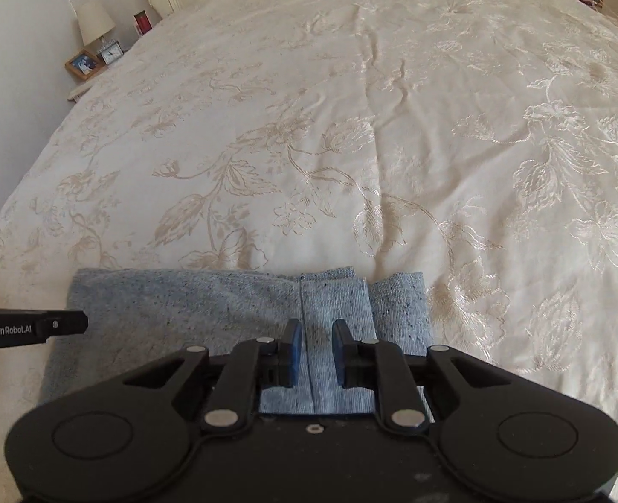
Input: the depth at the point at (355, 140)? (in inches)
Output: 11.5
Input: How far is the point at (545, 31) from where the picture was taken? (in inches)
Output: 15.2
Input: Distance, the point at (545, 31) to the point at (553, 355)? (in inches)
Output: 25.6
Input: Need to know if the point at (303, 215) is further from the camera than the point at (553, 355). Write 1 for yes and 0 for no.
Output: 1
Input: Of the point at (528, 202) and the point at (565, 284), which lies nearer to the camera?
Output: point at (565, 284)
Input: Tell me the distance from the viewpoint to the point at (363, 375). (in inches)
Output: 3.7
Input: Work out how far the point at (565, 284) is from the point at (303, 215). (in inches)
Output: 8.6
